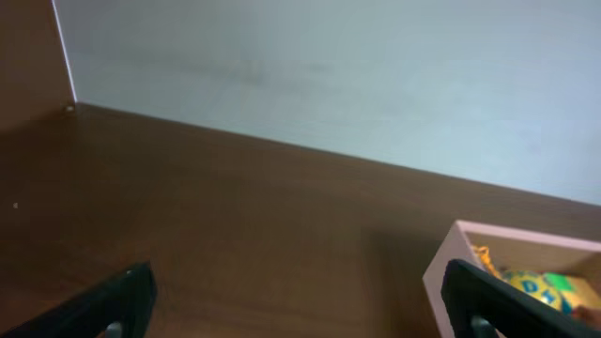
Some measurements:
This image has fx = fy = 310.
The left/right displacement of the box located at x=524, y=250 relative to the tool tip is 27 cm to the right.
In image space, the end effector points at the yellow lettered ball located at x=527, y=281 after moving down.
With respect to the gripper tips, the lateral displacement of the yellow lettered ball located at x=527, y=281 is 25 cm to the right.
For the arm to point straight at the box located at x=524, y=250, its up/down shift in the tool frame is 17 cm down.
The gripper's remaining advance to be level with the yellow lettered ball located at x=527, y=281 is 18 cm.
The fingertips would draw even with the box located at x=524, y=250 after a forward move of 21 cm.
